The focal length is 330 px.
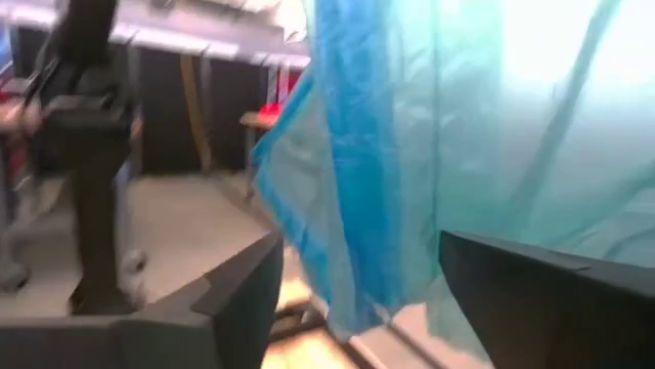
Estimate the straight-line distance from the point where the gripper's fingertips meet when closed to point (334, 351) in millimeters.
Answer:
582

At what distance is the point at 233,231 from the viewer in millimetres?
2978

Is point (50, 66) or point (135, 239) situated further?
point (135, 239)

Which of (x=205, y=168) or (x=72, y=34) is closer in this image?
(x=72, y=34)

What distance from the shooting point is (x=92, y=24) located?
314 mm

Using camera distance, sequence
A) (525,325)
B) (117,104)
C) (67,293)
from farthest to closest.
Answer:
(67,293)
(117,104)
(525,325)

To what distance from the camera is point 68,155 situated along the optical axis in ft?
1.14

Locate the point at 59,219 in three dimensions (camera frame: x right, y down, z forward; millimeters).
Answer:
(-2020, 253, 2464)

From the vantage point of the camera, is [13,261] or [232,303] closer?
[232,303]

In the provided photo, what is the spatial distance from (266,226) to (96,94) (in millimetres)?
2885

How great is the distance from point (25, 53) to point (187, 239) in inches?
68.70

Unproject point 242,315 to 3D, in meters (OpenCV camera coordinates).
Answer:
(-0.019, 0.029, 0.074)

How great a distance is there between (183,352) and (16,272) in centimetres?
265.9

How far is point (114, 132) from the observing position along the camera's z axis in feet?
1.23

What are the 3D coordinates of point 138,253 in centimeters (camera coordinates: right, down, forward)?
(-134.9, 47.9, 233.7)

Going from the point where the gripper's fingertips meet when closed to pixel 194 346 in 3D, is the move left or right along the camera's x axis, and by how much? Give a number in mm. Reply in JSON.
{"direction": "left", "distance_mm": 33}

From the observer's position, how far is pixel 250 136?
4.47m

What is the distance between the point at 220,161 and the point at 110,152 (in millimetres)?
4294

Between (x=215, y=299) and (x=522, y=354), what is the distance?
0.201 feet

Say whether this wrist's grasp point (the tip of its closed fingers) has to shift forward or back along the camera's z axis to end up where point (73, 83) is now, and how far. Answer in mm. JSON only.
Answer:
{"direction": "forward", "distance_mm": 235}

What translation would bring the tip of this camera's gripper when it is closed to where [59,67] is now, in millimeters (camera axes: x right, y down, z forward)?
(-282, -138, 222)

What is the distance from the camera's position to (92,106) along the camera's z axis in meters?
0.36

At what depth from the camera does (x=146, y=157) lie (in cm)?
409.1

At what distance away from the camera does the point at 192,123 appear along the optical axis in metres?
4.21

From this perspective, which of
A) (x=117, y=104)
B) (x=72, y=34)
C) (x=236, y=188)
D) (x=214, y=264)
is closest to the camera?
(x=72, y=34)

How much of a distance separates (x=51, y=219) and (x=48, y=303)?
888 mm

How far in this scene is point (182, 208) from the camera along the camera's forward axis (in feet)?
11.05
